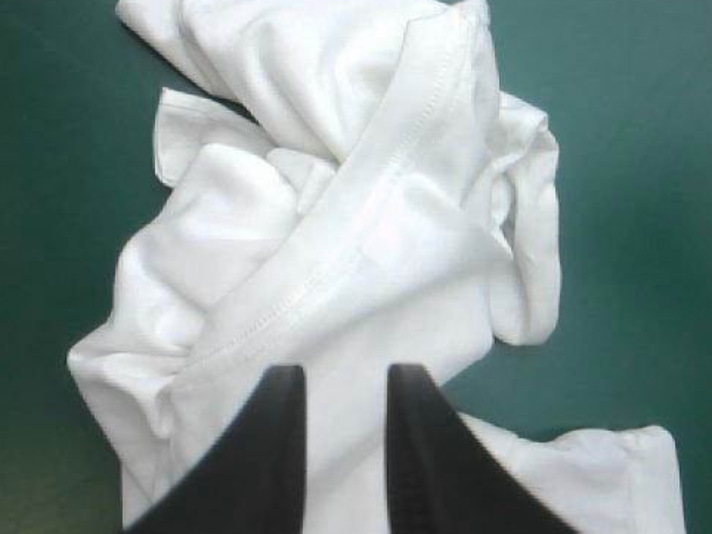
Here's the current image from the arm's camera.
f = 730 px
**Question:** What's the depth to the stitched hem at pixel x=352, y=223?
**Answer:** 27 cm

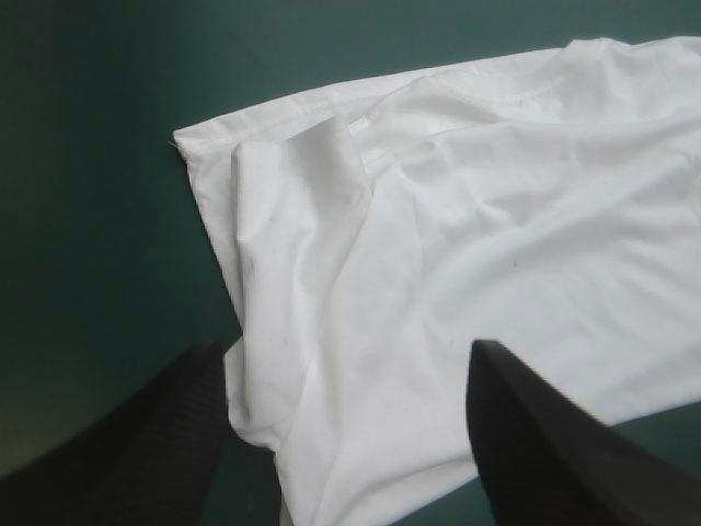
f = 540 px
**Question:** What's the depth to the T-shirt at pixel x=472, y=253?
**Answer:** 40 cm

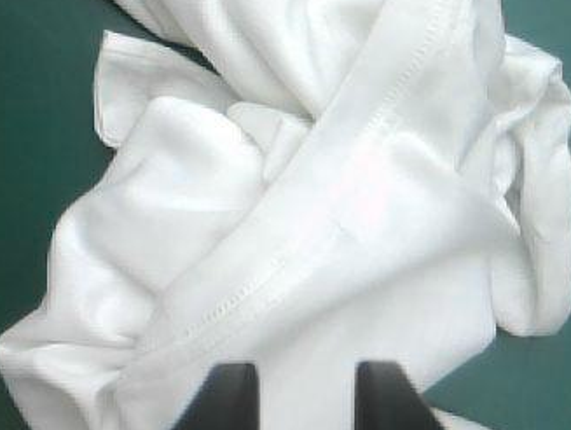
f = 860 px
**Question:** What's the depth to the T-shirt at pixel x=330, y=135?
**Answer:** 27 cm

